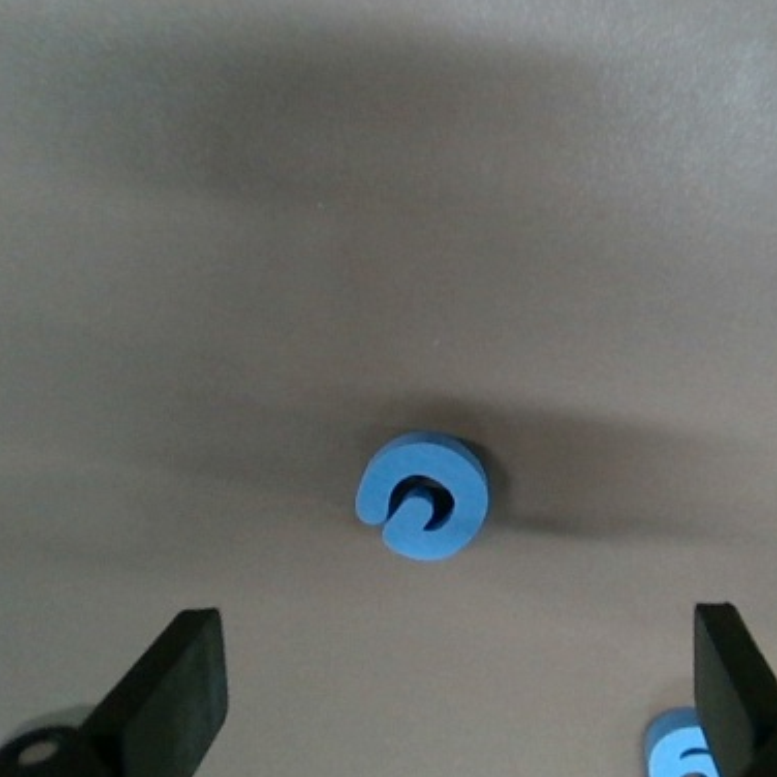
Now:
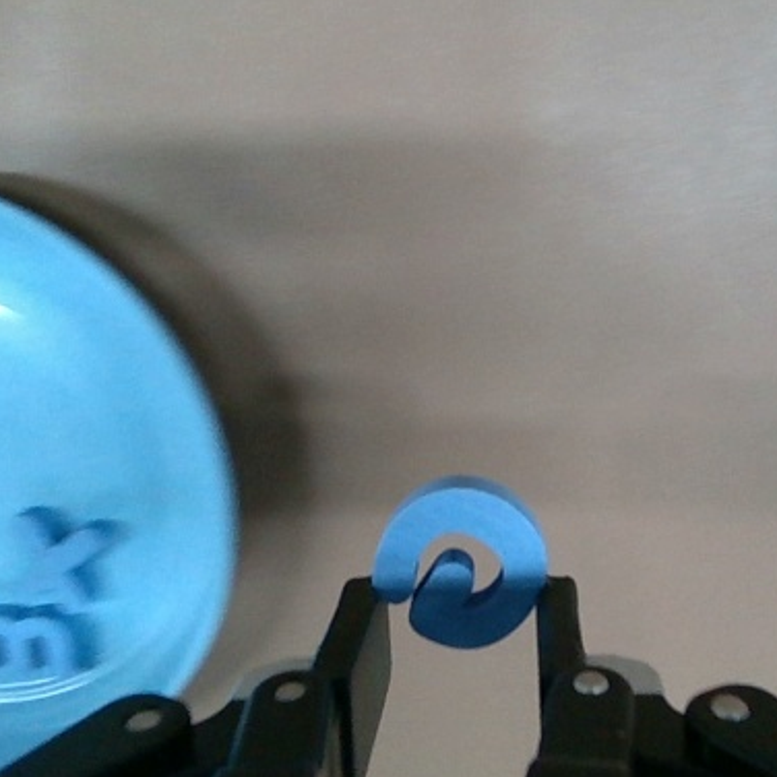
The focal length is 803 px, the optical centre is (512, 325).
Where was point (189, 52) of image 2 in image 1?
out of view
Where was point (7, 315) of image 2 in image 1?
out of view
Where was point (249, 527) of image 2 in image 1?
out of view
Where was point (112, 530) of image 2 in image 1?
out of view
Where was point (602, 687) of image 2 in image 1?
on the gripper
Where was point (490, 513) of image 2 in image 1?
moved
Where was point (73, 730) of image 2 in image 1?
on the gripper
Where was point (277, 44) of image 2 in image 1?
out of view
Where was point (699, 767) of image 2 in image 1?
on the gripper
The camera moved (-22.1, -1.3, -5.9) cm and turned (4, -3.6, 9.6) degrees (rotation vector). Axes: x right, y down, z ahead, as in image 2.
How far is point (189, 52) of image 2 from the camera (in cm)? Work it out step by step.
In image 1: out of view, so can't triangulate
Depth ≈ 23.7 cm
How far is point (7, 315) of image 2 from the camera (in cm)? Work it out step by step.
In image 1: out of view, so can't triangulate
Depth ≈ 24.8 cm
